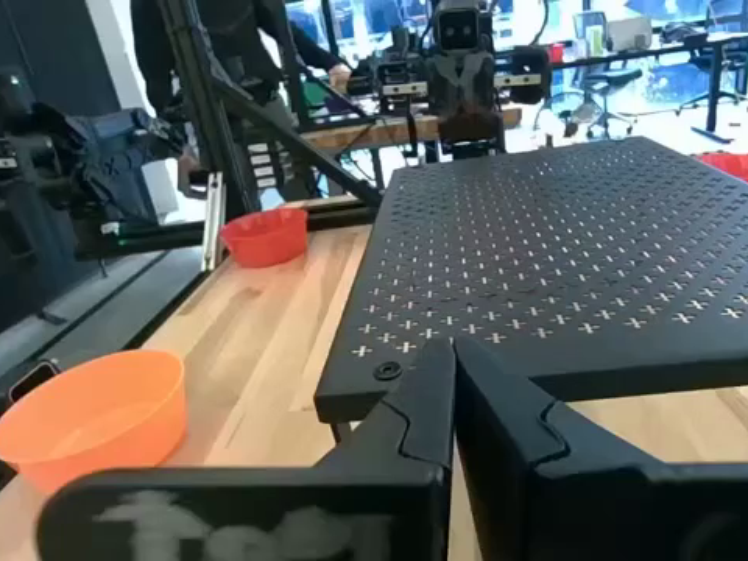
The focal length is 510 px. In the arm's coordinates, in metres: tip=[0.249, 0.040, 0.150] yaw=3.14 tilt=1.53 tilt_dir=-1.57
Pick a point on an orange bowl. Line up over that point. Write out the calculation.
Orange bowl: at (98, 421)
Going straight down, the gripper lands at: (483, 480)
Error right in the image ≈ -0.286 m
Error up in the image ≈ 0.222 m
Image right, in the arm's axes = (cos(yaw), sin(yaw)) = (cos(3.14), sin(3.14)) = (-1.000, 0.002)
Image up, in the arm's axes = (-sin(yaw), cos(yaw)) = (-0.002, -1.000)
Move = error right × image right + error up × image up = -0.286 × (-1.000, 0.002) + 0.222 × (-0.002, -1.000) = (0.286, -0.223) m
New position = tip + move = (0.249, 0.040) + (0.286, -0.223) = (0.535, -0.183) m
Distance to move = √(0.286² + (-0.223)²) = 0.363 m
Lined up before moving (within 0.02 m)? 0.363 ≥ 0.02, so no
